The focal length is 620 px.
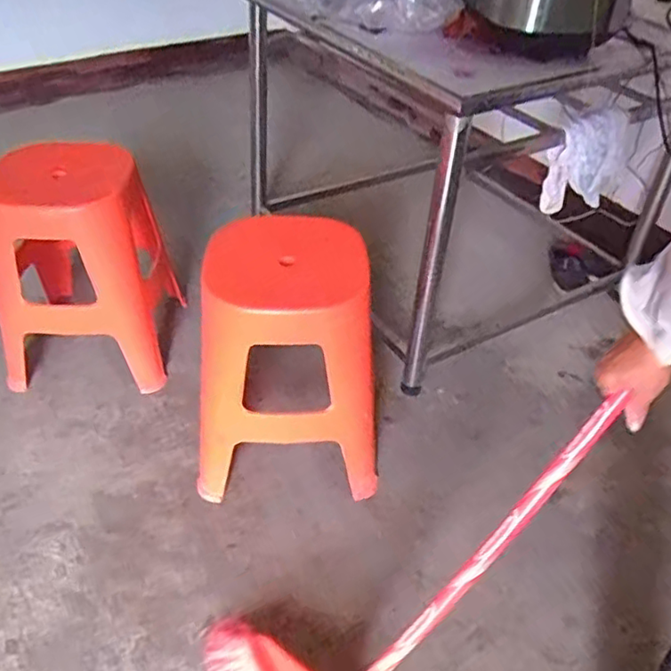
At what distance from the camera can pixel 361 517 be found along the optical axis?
4.016 ft

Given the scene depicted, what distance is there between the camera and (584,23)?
1.153 metres

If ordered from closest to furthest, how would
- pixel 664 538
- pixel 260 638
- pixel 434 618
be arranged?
1. pixel 434 618
2. pixel 260 638
3. pixel 664 538

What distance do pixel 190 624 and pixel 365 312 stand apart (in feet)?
1.985

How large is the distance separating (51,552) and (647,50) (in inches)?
58.62

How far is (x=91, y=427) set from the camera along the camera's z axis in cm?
134.8

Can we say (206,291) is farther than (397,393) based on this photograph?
No

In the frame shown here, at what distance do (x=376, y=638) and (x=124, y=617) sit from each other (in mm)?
427

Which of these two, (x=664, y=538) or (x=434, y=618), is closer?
(x=434, y=618)

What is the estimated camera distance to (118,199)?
1.191 metres

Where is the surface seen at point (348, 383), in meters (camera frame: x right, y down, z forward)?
(0.023, 0.085, 1.103)

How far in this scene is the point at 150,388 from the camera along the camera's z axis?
4.739ft

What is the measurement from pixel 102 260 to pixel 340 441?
618mm

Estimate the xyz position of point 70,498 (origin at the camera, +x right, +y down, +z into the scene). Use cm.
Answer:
(-52.4, 32.3, 123.0)

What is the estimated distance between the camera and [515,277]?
74.07 inches

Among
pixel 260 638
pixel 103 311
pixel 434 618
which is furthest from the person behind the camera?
pixel 103 311

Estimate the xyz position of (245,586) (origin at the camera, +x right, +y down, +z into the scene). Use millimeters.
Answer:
(-162, 451, 1114)

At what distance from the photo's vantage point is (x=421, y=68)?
3.825 ft

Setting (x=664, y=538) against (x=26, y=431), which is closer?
(x=664, y=538)

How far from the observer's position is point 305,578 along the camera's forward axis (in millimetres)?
1135

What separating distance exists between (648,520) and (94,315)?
118.7 centimetres

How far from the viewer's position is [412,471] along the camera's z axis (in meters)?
1.298

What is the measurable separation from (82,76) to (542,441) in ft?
7.021
